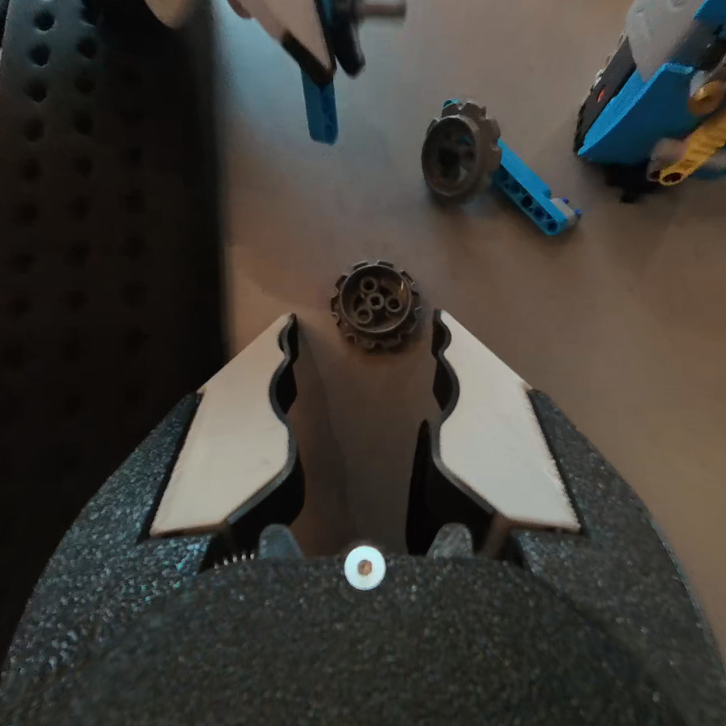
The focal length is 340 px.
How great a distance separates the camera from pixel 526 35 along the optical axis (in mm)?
178

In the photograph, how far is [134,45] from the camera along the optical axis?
0.16 m

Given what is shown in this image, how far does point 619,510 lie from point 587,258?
13.4 cm

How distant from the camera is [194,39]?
171 mm

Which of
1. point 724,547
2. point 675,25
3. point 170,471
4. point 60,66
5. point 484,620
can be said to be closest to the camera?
point 484,620

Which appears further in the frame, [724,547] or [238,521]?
[724,547]

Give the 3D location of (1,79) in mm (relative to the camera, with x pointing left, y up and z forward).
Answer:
(172, 136, 161)

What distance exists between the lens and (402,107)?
0.572 feet

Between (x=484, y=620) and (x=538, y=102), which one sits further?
(x=538, y=102)

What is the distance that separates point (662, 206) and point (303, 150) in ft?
0.59

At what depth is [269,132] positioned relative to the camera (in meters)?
0.17

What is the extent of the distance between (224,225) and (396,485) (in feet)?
0.48

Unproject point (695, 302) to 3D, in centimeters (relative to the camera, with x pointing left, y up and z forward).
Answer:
(-15.1, 2.8, 15.1)

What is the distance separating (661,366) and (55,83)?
306 mm

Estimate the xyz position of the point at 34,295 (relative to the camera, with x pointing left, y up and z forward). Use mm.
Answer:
(134, 28, 142)

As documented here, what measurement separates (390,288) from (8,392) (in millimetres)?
156

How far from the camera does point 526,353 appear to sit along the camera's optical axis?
151 mm

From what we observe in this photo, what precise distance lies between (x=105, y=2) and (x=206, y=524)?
249 mm

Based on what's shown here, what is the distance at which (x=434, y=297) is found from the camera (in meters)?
0.16

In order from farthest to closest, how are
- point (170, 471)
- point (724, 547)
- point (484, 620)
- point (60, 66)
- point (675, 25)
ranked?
point (60, 66), point (724, 547), point (675, 25), point (170, 471), point (484, 620)

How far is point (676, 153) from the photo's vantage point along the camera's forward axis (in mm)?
122

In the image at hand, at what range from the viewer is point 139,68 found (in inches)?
6.26
